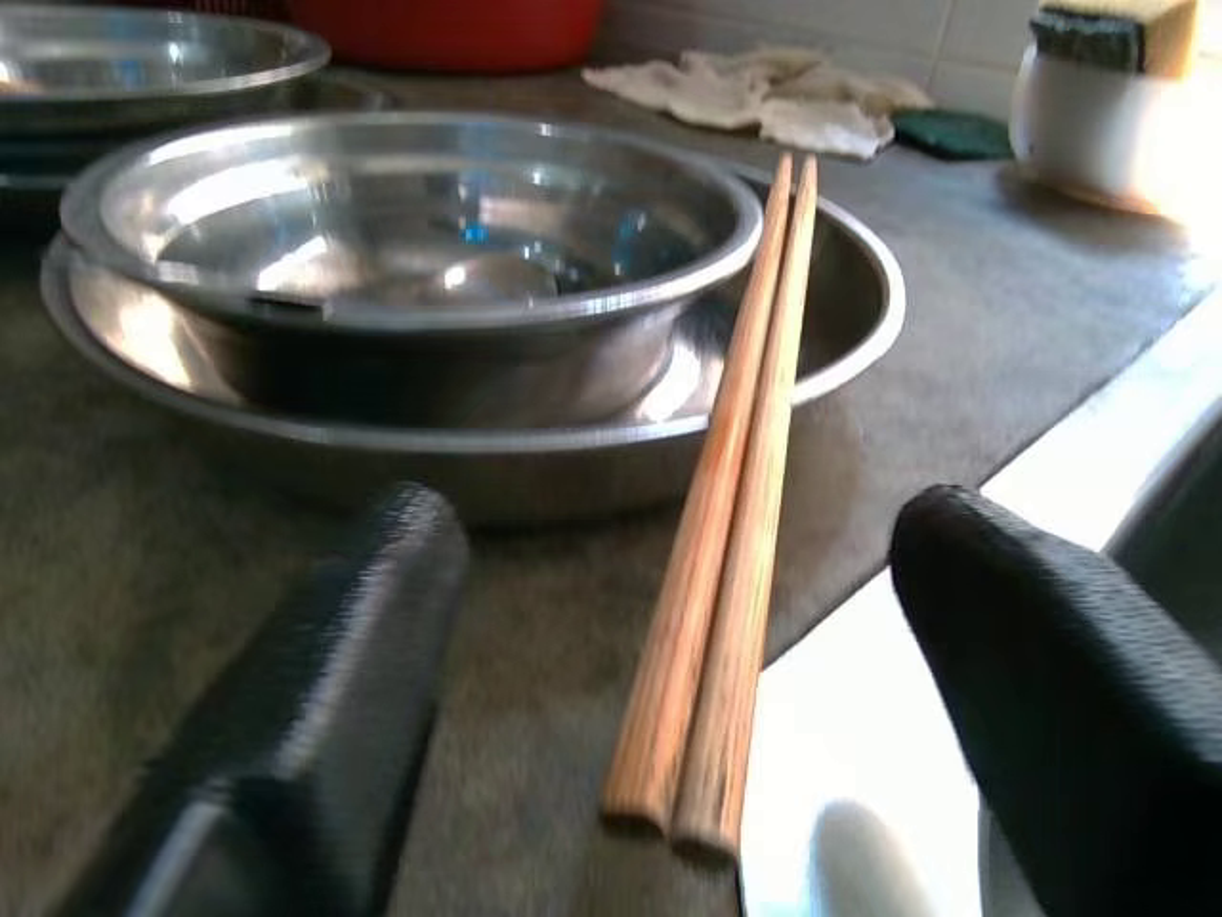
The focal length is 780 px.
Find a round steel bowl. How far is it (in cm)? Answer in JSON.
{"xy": [337, 209], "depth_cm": 21.0}
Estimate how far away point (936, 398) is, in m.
0.207
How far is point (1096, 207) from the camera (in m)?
0.367
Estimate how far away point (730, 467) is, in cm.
10.5
